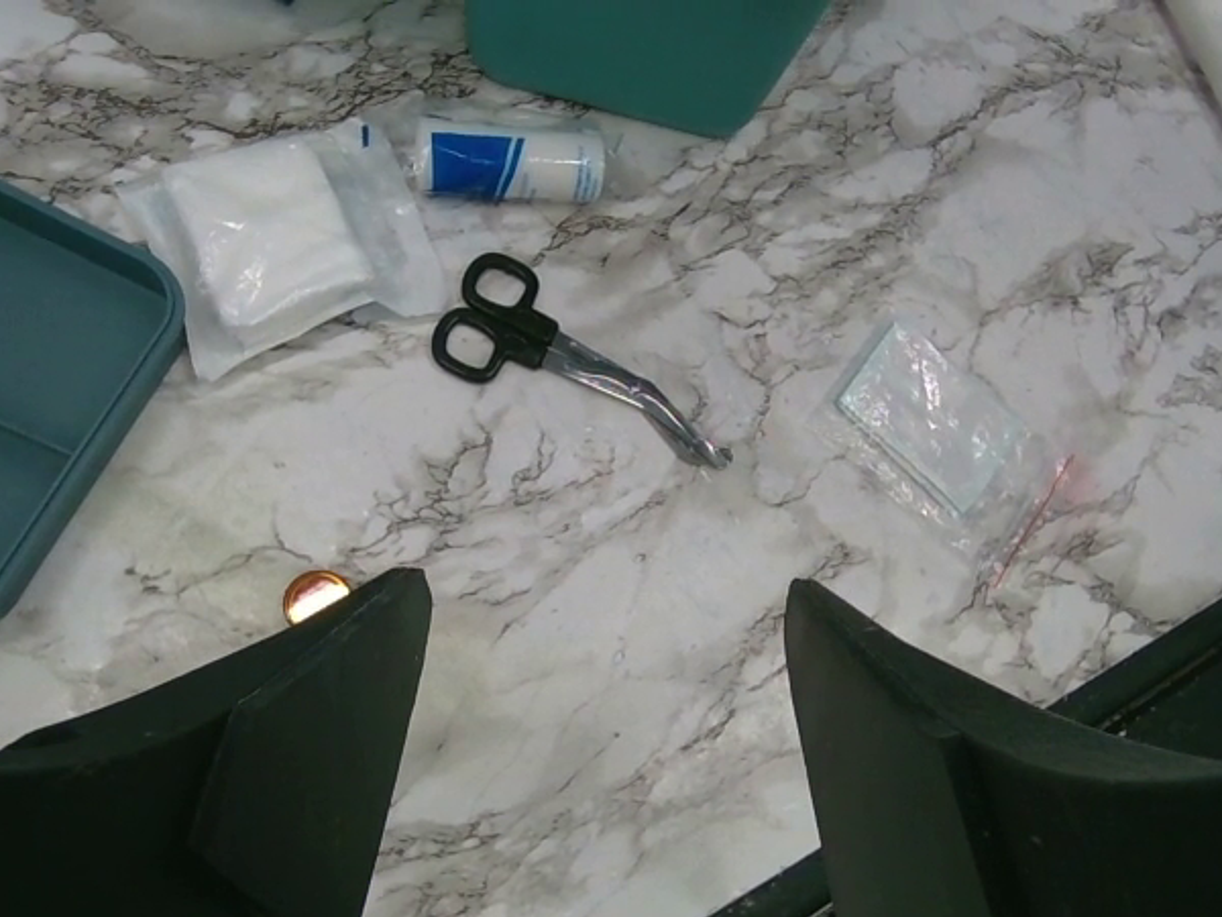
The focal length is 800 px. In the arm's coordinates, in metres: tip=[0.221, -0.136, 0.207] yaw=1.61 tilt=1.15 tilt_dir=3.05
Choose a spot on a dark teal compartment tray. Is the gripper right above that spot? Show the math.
Dark teal compartment tray: at (78, 310)
Spot straight below the gripper: (488, 659)
Gap right in the picture ≈ -0.165 m
Gap up in the picture ≈ 0.131 m
Picture right, in the arm's axes = (cos(yaw), sin(yaw)) = (cos(1.61), sin(1.61)) = (-0.039, 0.999)
Picture up, in the arm's axes = (-sin(yaw), cos(yaw)) = (-0.999, -0.039)
Move = gap right × picture right + gap up × picture up = -0.165 × (-0.039, 0.999) + 0.131 × (-0.999, -0.039) = (-0.124, -0.170) m
Target = tip + move = (0.221, -0.136) + (-0.124, -0.170) = (0.097, -0.306) m
Distance to move = √((-0.124)² + (-0.170)²) = 0.210 m
Lined up (within 0.02 m)? 0.210 ≥ 0.02, so no
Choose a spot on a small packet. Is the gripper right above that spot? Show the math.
Small packet: at (286, 233)
Spot straight below the gripper: (488, 659)
Gap right in the picture ≈ -0.091 m
Gap up in the picture ≈ 0.165 m
Picture right, in the arm's axes = (cos(yaw), sin(yaw)) = (cos(1.61), sin(1.61)) = (-0.039, 0.999)
Picture up, in the arm's axes = (-sin(yaw), cos(yaw)) = (-0.999, -0.039)
Move = gap right × picture right + gap up × picture up = -0.091 × (-0.039, 0.999) + 0.165 × (-0.999, -0.039) = (-0.161, -0.097) m
Target = tip + move = (0.221, -0.136) + (-0.161, -0.097) = (0.060, -0.233) m
Distance to move = √((-0.161)² + (-0.097)²) = 0.188 m
Lined up (within 0.02 m)? 0.188 ≥ 0.02, so no
